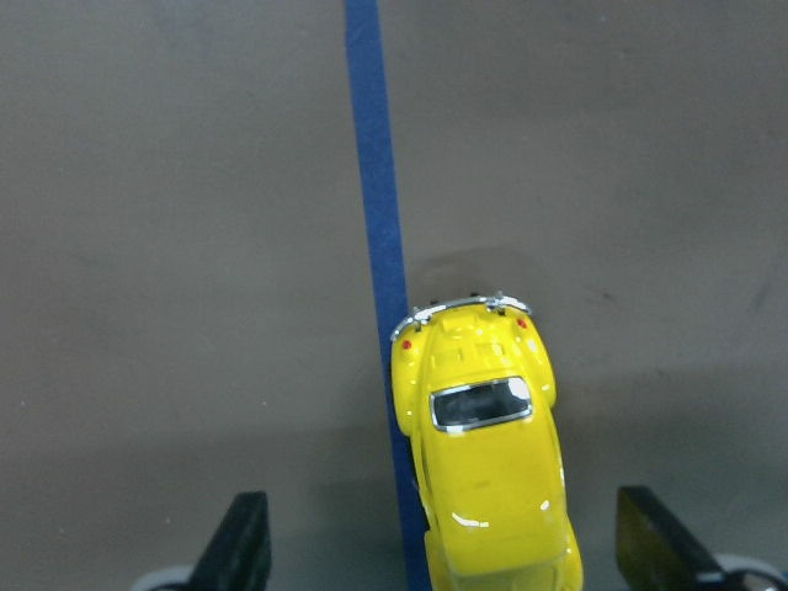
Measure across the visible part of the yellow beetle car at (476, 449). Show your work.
Real size: about 3.9 cm
Opposite edges: (414, 459), (557, 438)
Apparent size = sqrt((557 - 414)^2 + (459 - 438)^2) = 145 px
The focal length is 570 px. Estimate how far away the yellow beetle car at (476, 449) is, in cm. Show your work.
Depth = focal length * real size / apparent size = 570 * 3.9 / 145 = 15.3 cm
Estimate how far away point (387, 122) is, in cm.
16.2
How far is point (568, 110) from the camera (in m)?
0.161
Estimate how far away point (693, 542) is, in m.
0.116
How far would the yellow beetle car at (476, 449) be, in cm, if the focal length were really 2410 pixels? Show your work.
Depth = focal length * real size / apparent size = 2410 * 3.9 / 145 = 64.8 cm
